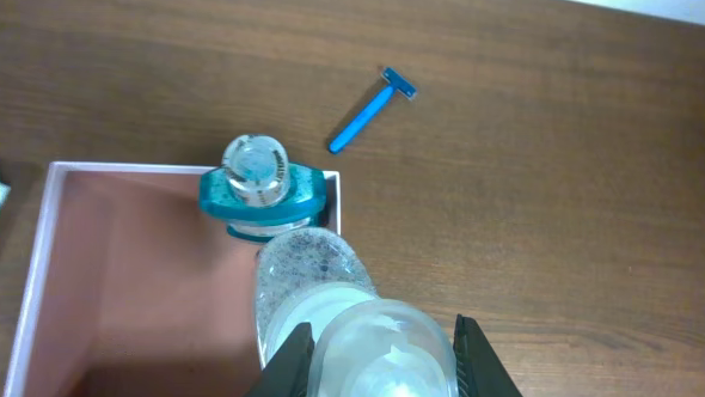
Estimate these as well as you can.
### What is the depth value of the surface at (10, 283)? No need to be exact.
0.32 m.

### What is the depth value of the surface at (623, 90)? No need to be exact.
0.46 m.

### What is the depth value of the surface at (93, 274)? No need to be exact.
0.32 m.

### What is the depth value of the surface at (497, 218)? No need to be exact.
0.39 m.

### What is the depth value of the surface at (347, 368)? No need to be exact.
0.08 m.

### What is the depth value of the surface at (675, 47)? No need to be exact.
0.49 m.

